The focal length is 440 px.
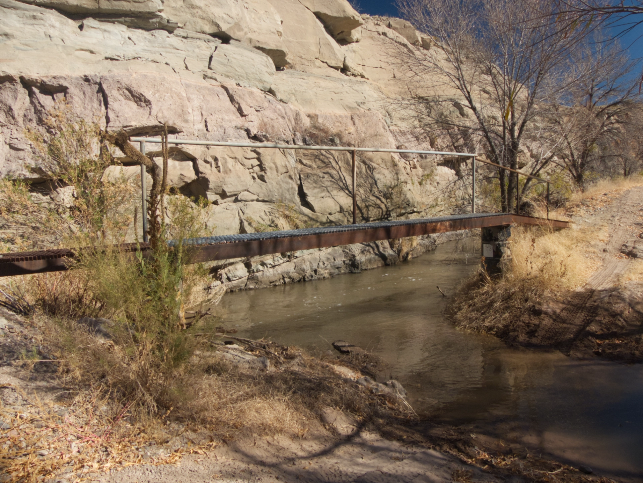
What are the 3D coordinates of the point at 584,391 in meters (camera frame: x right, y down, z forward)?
(3.16, 1.80, 5.28)

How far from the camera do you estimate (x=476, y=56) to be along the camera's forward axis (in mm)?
11414

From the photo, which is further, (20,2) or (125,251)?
(20,2)

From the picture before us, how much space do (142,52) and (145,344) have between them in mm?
11912

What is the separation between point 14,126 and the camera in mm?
10219

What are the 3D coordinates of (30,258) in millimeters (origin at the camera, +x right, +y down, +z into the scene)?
(-2358, 135, 3568)

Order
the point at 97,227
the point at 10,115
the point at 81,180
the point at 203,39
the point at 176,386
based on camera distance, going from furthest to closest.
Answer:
the point at 203,39 → the point at 10,115 → the point at 81,180 → the point at 97,227 → the point at 176,386

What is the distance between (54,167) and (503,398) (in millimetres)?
9032

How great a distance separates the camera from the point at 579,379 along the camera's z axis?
18.4 feet

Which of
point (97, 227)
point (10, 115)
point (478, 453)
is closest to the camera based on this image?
point (478, 453)

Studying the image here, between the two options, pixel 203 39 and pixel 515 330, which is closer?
pixel 515 330

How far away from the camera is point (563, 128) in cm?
1193

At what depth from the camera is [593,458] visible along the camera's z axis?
3.90 meters

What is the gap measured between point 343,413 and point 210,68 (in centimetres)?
1268

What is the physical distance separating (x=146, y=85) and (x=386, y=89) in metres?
12.4

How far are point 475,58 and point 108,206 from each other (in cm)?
953

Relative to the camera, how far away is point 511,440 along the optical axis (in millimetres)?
4207

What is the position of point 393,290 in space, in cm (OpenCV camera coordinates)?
(180, 125, 1109)

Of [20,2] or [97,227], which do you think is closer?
[97,227]

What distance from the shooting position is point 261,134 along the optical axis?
45.5 ft

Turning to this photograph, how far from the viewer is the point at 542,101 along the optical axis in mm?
11898

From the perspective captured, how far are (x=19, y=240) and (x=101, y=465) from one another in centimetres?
655

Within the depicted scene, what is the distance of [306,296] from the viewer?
1105cm
